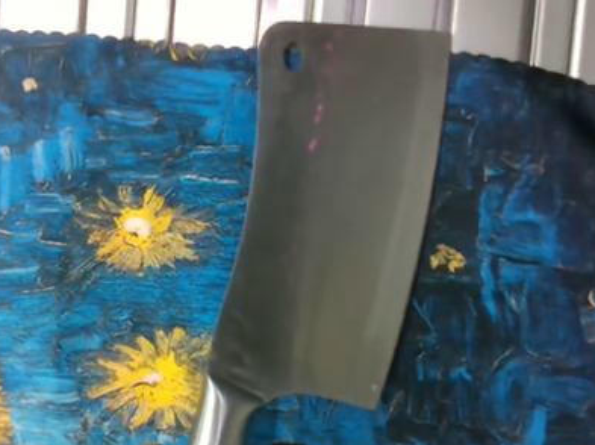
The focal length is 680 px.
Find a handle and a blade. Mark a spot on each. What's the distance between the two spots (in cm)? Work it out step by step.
Handle: pixel (212, 432), depth ~ 30.2 cm
Blade: pixel (336, 212), depth ~ 30.9 cm
Gap across the image ~ 11.2 cm
Depth gap = 30.9 - 30.2 = 0.7 cm
Distance = sqrt(gap across the image**2 + depth gap**2) = sqrt(11.2**2 + 0.7**2) = 11.2 cm
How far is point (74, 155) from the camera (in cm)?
30.7
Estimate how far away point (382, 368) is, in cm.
31.4
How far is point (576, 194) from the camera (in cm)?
31.4
